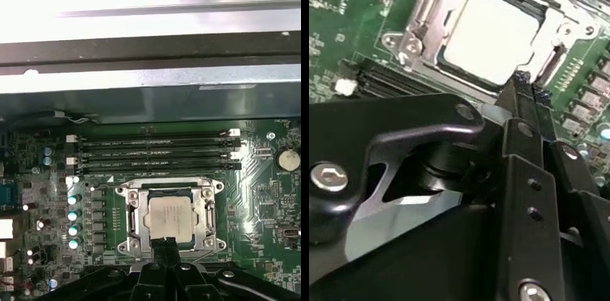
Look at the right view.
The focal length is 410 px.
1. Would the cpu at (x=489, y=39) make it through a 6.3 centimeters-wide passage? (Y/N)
Y
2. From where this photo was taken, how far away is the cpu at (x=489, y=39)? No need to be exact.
Looks like 21 centimeters.
